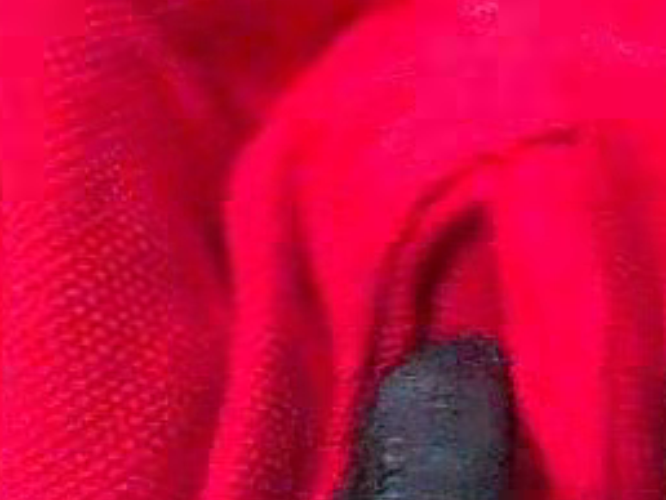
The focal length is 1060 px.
[request] Tell me the distance from the viewpoint to the spot at (1,112). [cm]
[reply] About 10.2 centimeters.
[request] Tell me the distance from the camera to the spot at (481,148). [cm]
[reply] About 9.8 centimeters.
[request] If you measured straight from the spot at (321,426) to the spot at (1,112) with a ruler, what would you get? [cm]
[reply] About 4.1 centimeters.
[request] Given 4 centimeters, is the spot at (646,207) nearer the camera than that?
[reply] No.
[request] distance from camera to the spot at (120,439)? [cm]
[reply] About 9.1 centimeters.
[request] Report the point-to-point distance between the spot at (280,439) and the spot at (481,148). [cm]
[reply] About 3.2 centimeters.
[request] distance from camera to the spot at (280,439)? [cm]
[reply] About 9.2 centimeters.
[request] Quick one: depth of the spot at (321,426)? [cm]
[reply] About 9.4 centimeters.
